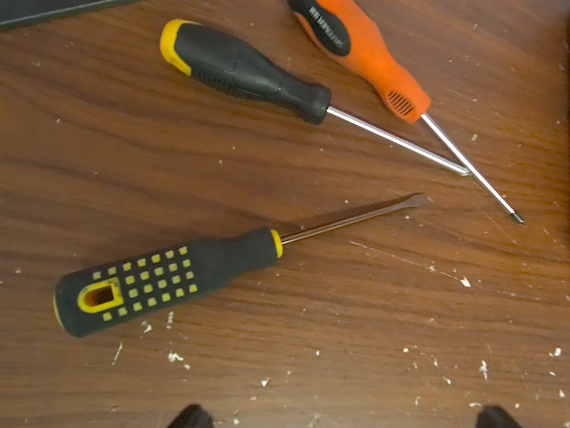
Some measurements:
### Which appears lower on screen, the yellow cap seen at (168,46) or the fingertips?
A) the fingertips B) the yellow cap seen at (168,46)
A) the fingertips

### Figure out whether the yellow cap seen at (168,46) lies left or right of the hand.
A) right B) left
B) left

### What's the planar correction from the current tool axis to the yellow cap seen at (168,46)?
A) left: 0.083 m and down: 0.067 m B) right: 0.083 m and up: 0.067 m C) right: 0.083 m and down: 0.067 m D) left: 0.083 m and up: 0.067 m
D) left: 0.083 m and up: 0.067 m

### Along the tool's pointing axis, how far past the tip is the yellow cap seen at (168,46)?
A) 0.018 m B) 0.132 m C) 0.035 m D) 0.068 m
B) 0.132 m

